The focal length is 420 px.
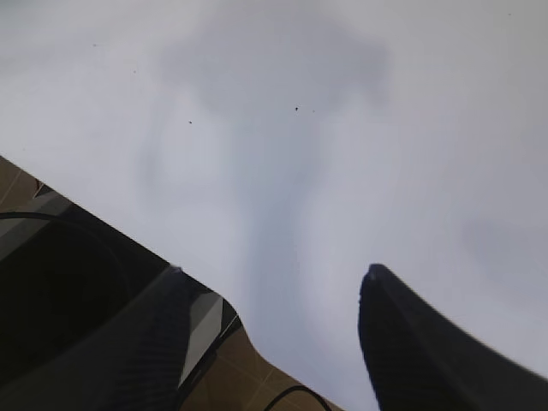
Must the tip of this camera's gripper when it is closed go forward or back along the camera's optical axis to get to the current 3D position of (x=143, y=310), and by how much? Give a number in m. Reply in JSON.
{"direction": "back", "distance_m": 0.030}

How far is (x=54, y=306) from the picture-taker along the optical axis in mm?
484

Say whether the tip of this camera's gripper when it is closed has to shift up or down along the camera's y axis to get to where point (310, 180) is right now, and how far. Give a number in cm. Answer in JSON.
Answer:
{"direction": "up", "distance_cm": 3.3}

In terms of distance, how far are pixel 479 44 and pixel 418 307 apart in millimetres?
294

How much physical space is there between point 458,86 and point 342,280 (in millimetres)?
175

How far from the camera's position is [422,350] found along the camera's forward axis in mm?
76

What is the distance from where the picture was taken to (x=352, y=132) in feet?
1.075

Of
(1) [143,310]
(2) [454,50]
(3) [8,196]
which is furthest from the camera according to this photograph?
(3) [8,196]

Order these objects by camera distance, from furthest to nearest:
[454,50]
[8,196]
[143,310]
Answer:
[8,196] > [454,50] > [143,310]

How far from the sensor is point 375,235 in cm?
33.4

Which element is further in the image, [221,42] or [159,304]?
[221,42]

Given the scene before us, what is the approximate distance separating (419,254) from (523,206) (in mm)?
88

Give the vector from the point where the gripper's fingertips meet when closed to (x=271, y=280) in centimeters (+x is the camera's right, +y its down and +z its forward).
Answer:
(-0.3, 4.8, 21.7)

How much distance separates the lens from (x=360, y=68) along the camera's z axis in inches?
12.76

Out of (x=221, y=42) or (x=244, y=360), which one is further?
(x=244, y=360)

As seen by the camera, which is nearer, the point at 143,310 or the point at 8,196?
the point at 143,310

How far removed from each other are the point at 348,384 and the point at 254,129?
0.220m

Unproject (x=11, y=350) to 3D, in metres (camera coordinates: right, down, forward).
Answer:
(-0.291, 0.178, 0.465)

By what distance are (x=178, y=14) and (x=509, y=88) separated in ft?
0.849

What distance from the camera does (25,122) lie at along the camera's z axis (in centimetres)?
33.1

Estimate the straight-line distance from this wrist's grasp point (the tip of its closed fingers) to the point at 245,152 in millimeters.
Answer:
217

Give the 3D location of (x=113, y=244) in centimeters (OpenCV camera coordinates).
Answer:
(-18.2, 6.2, 47.3)

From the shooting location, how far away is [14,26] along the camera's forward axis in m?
0.326

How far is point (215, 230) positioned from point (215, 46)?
14.3 centimetres

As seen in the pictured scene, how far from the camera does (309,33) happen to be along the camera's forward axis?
32.3 centimetres

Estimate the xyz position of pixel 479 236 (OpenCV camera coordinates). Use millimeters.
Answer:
(160, 37, 332)

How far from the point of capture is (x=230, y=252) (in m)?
0.337
